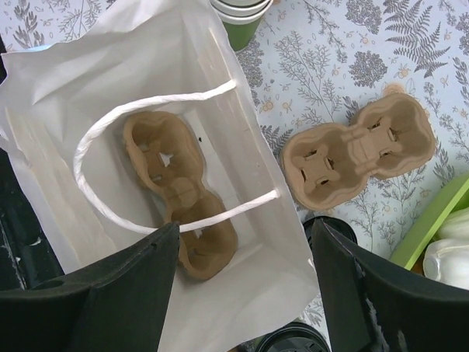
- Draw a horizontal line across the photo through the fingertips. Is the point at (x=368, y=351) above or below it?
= below
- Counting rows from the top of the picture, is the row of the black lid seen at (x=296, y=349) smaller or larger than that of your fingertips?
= larger
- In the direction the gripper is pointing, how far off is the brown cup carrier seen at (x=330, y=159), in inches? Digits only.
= 9.2
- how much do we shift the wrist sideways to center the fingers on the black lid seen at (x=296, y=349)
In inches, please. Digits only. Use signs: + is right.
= 2.1
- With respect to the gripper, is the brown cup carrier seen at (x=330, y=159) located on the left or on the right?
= right
